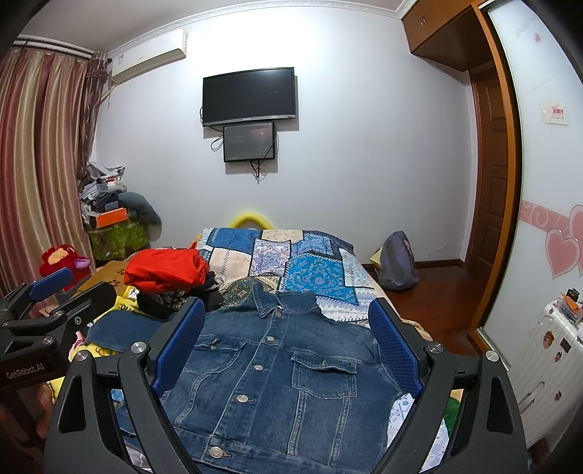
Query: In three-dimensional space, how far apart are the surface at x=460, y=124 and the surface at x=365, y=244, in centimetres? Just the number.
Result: 151.1
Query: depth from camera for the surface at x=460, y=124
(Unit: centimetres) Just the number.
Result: 137.2
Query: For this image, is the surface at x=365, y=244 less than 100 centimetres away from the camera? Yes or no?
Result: no
